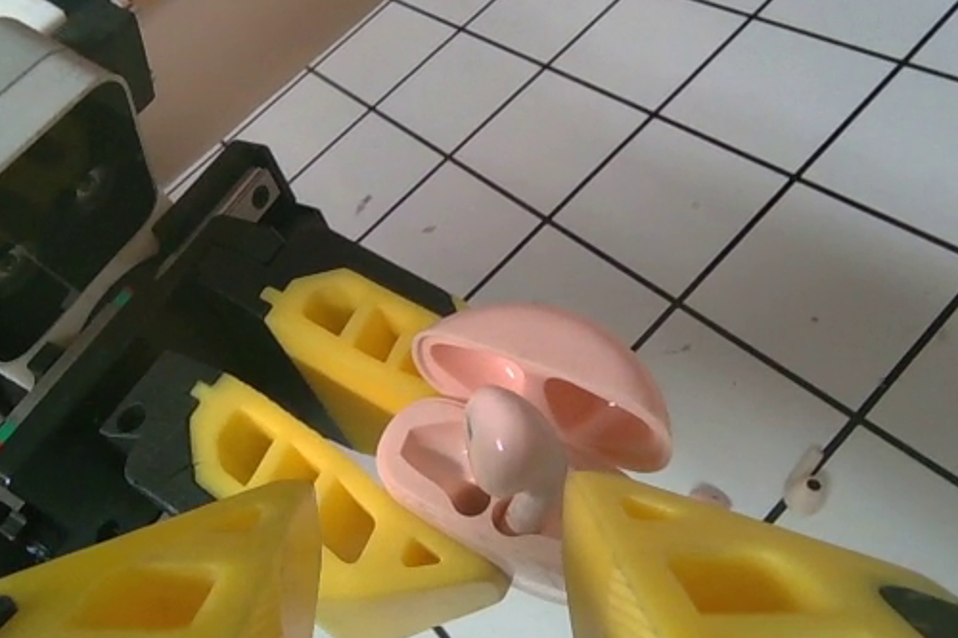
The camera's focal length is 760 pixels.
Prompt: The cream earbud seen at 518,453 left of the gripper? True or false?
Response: False

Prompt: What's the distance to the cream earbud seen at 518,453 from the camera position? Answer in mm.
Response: 105

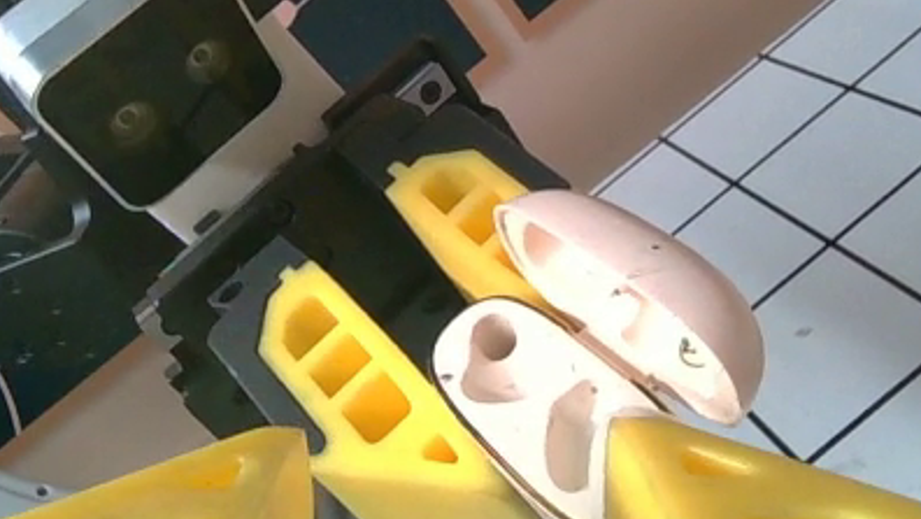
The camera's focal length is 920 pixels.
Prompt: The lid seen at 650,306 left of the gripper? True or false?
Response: False

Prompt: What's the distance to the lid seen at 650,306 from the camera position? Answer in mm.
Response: 133

